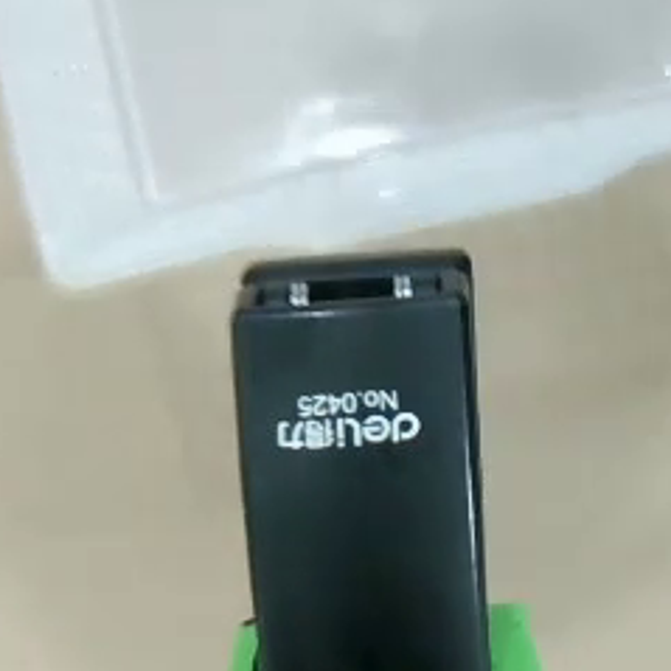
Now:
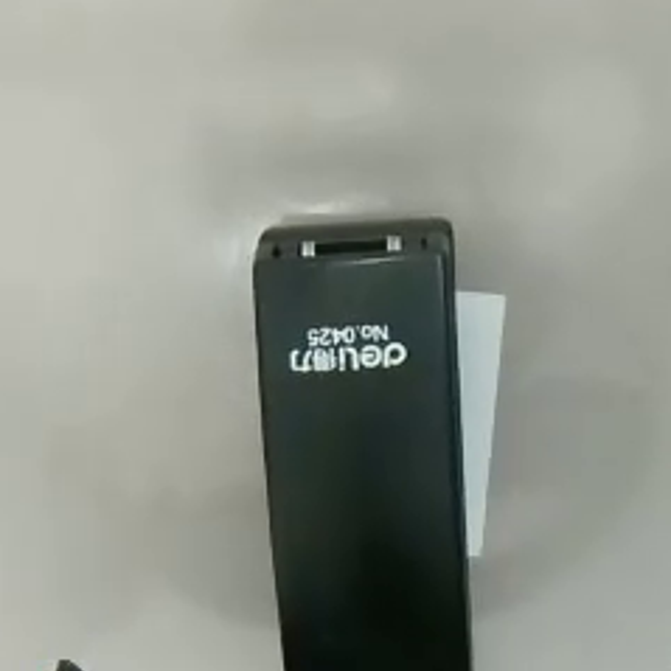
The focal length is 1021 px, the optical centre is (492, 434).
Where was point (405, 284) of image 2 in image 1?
moved
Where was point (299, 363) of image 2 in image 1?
moved
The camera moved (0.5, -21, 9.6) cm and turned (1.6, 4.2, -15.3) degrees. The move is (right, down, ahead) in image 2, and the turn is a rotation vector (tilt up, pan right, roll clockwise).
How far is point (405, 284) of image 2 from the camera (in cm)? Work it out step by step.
Match in image 1: it moved, so can't triangulate
Depth ≈ 14.0 cm
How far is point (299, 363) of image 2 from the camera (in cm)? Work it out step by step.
Match in image 1: it moved, so can't triangulate
Depth ≈ 14.1 cm
